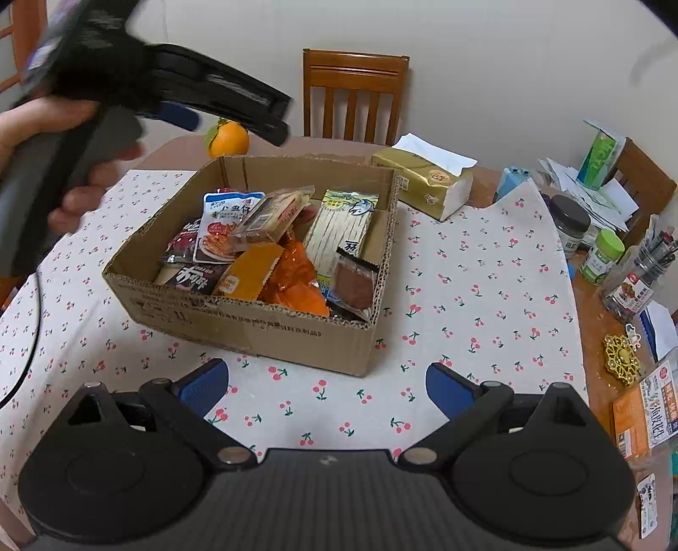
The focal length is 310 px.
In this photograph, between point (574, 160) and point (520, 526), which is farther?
point (574, 160)

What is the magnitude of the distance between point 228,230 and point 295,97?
107.7cm

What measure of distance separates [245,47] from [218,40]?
0.441 ft

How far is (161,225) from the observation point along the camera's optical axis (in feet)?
1.047

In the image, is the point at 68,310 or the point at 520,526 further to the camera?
the point at 68,310

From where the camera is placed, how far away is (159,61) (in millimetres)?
109

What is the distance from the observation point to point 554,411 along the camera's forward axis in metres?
0.066

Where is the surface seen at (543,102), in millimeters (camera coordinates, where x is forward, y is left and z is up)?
(866, -855, 747)

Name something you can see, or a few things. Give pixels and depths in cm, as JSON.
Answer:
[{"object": "box", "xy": [254, 326], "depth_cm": 23.8}]

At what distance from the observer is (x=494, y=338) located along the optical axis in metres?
0.299

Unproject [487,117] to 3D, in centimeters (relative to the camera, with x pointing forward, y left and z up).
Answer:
(99.9, -63.4, 68.9)

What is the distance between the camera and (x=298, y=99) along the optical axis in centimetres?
113.1

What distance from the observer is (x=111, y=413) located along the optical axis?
63mm

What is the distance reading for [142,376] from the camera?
262 mm

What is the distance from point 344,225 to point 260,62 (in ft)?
3.703

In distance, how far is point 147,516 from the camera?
0.112 feet

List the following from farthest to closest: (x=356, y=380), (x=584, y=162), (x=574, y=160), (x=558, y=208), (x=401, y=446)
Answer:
(x=574, y=160), (x=584, y=162), (x=558, y=208), (x=356, y=380), (x=401, y=446)

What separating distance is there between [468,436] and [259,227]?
0.890 ft
